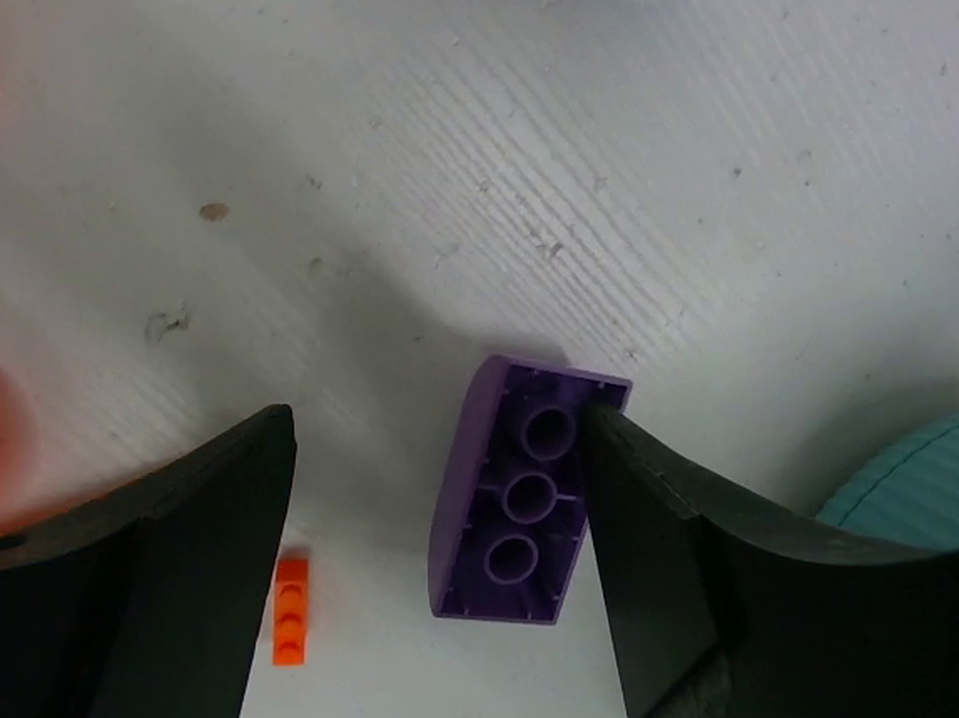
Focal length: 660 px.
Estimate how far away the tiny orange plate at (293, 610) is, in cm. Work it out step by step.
Real size ≈ 2.5 cm
Opposite edges: (289, 665), (292, 560)
Apparent size = √((292 − 289)² + (665 − 560)²) = 105 px
Depth = focal length × real size ÷ apparent size = 660 × 2.5 ÷ 105 = 15.7 cm
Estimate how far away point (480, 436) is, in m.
0.149
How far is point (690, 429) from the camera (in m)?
0.181
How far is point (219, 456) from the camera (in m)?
0.108
